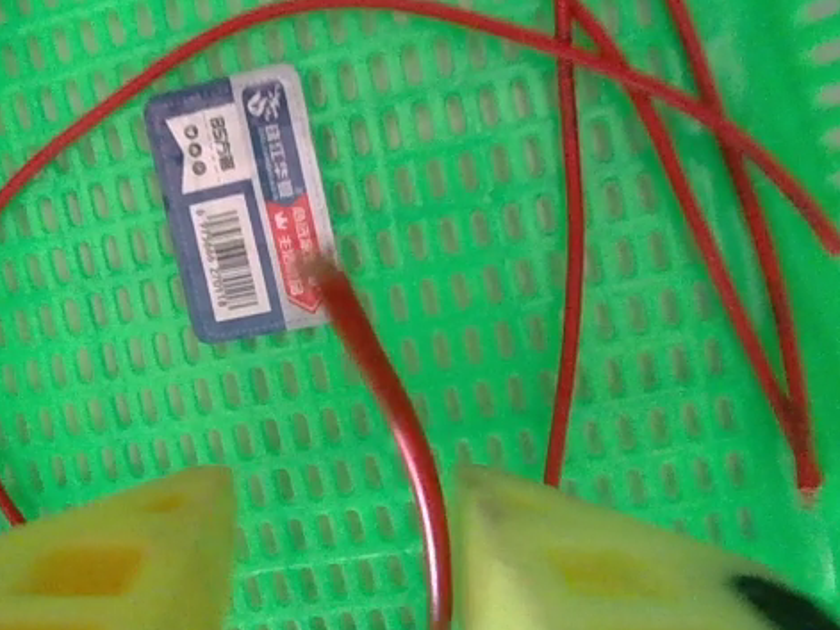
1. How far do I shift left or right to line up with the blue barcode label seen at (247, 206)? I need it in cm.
2.0 cm left
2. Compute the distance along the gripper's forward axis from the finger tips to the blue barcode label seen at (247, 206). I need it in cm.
6.7 cm
